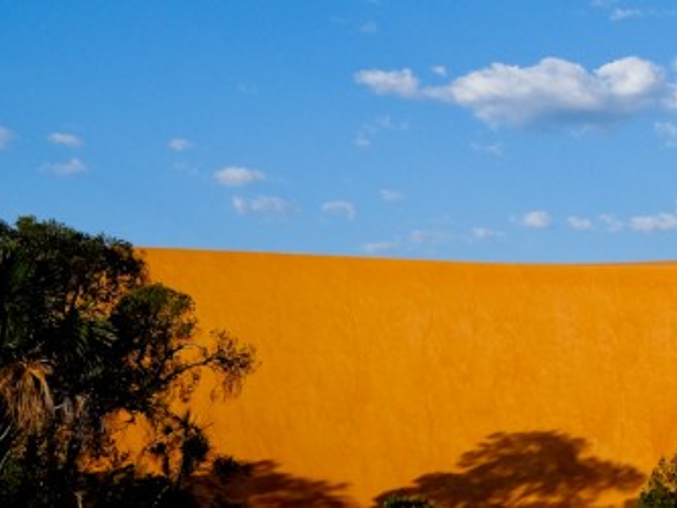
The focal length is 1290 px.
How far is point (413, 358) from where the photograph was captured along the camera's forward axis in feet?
156

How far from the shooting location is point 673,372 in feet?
147

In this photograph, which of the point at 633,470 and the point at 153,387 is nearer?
the point at 153,387

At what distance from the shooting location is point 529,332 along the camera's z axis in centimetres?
4880

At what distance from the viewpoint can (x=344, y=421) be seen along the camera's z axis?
43.4 m

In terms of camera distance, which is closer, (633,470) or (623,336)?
(633,470)

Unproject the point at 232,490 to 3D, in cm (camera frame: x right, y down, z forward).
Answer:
(-296, 666, 3651)

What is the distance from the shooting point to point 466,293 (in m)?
52.4

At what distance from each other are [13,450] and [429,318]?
2716 cm

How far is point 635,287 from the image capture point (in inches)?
2008

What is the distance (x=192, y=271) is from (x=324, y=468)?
16661 mm

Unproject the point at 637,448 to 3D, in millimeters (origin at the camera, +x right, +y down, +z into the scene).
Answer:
(9652, 6282, 41122)

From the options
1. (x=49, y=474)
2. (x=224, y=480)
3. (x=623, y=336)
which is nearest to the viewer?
(x=49, y=474)

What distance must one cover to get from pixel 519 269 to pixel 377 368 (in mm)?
10690

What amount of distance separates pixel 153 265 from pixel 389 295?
1021 centimetres

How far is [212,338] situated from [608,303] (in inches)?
607

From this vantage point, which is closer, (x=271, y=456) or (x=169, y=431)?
(x=169, y=431)

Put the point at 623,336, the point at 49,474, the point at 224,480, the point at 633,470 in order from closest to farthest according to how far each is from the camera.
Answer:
the point at 49,474
the point at 224,480
the point at 633,470
the point at 623,336

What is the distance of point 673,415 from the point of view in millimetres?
42548

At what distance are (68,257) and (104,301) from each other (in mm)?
1808

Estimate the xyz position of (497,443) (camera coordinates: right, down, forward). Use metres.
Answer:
(5.19, 6.23, 41.96)

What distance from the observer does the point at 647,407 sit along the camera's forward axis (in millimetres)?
43164

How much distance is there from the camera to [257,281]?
178ft
